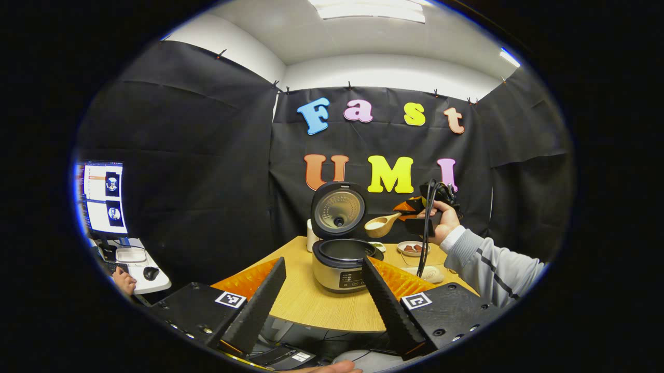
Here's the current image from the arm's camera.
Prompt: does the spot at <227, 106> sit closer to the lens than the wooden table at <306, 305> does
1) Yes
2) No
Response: 2

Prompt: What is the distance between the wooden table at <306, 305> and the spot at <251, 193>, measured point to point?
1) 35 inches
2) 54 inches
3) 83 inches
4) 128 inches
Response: 1

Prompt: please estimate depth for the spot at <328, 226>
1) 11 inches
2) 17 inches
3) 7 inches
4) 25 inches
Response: 4

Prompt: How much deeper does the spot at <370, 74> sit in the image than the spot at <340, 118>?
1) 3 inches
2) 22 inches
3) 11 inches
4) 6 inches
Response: 3

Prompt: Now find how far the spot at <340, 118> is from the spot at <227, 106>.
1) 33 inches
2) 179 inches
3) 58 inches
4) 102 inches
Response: 1

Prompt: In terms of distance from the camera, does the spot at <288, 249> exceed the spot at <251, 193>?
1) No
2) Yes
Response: 1

